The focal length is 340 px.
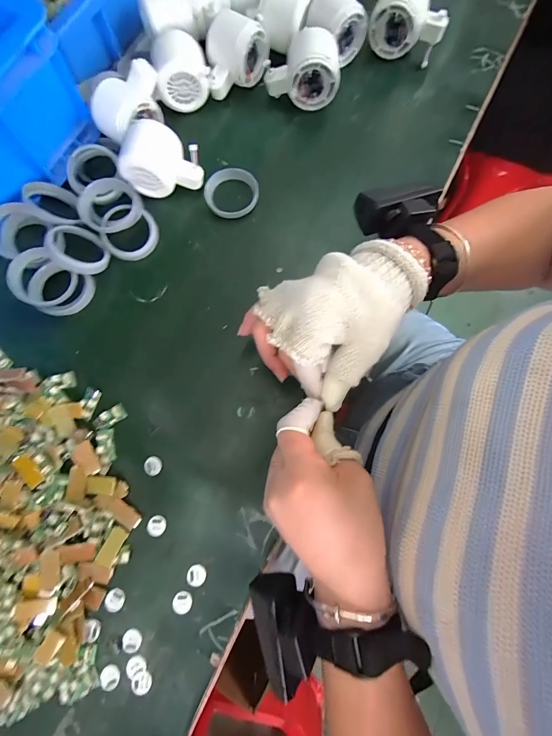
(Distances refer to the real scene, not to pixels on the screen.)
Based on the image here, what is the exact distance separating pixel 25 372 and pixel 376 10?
22.51 inches

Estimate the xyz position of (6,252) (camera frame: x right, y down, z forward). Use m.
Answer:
(-0.280, -0.120, 0.351)

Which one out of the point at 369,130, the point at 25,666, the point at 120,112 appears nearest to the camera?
the point at 25,666

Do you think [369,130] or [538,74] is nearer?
[369,130]

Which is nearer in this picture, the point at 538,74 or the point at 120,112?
the point at 120,112

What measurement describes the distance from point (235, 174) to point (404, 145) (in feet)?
0.718

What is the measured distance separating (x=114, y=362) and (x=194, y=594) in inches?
9.27

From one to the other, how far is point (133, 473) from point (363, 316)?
0.258 metres

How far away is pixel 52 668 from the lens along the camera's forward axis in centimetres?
29.1

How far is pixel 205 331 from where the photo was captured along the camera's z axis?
1.177 ft

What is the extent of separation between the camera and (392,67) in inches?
17.02

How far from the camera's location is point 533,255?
0.955ft

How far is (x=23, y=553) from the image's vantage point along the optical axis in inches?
11.81

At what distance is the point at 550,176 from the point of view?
0.802 m

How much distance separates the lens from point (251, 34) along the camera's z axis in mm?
387

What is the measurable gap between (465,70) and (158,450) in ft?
1.956

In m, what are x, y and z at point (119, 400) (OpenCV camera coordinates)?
(-0.156, 0.032, 0.337)

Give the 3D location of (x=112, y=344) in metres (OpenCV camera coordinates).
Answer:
(-0.173, -0.025, 0.358)

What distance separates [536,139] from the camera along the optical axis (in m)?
0.704

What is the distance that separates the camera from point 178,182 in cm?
37.7

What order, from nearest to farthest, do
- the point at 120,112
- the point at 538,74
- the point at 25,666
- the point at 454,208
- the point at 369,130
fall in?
1. the point at 25,666
2. the point at 120,112
3. the point at 369,130
4. the point at 538,74
5. the point at 454,208

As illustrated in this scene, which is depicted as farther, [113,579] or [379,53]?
[379,53]

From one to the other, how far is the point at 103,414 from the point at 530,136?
3.110 ft
